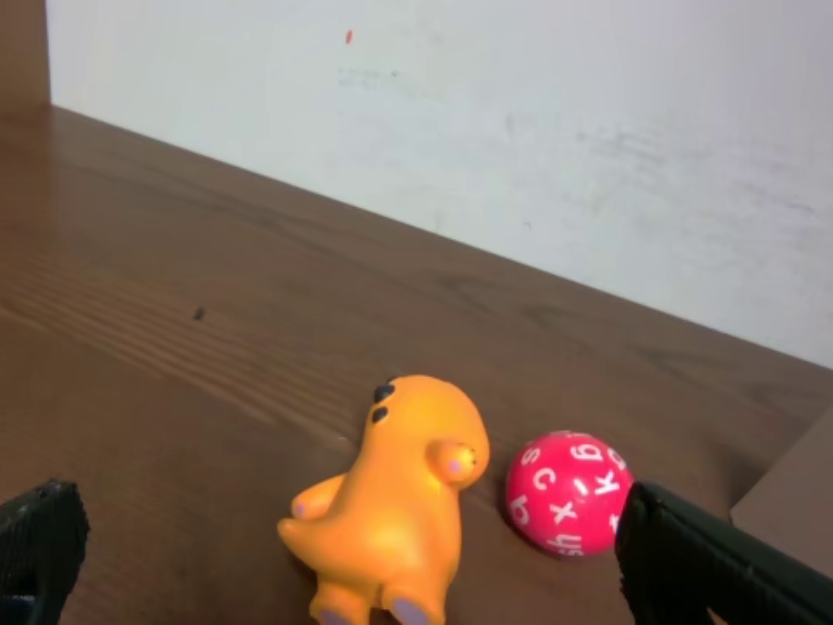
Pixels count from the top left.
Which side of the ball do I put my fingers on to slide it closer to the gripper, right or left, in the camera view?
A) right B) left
A)
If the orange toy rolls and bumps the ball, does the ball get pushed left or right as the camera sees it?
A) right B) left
A)
